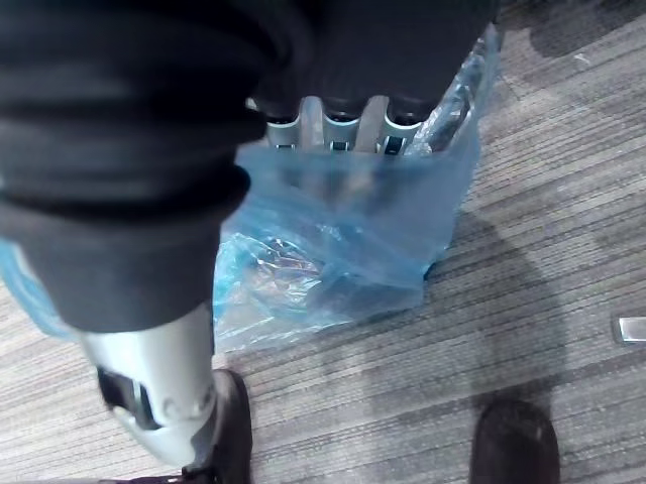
Prompt: Out of the surface at (281, 128) and the surface at (152, 221), which one is the farther away?
Response: the surface at (281, 128)

Prompt: Which one is closer to the lens, the surface at (39, 148) or the surface at (601, 253), in this image?
Response: the surface at (39, 148)

Prompt: What is the distance between the surface at (186, 24) and the surface at (601, 253), measured point to point, in inches?
Response: 17.0 inches

Prompt: Depth-wise, the surface at (186, 24) or the surface at (538, 188): which comes first?
Response: the surface at (186, 24)

Prompt: What depth would a depth sensor at the camera report for the surface at (169, 30), in inches?
Response: 2.5 inches

